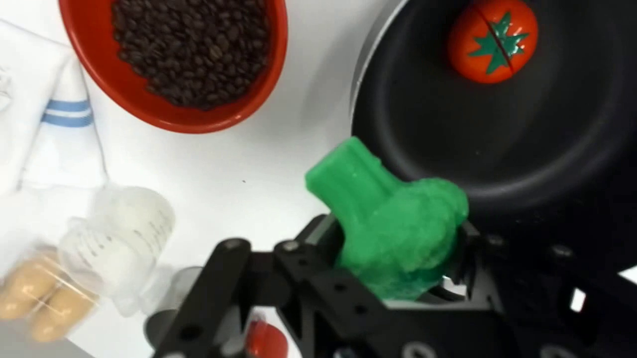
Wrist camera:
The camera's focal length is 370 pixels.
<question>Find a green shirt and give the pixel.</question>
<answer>There isn't a green shirt in this view.</answer>
<question>Would you say the broccoli located at (393, 223) lies more than 7 centimetres from where the camera is?</question>
<answer>yes</answer>
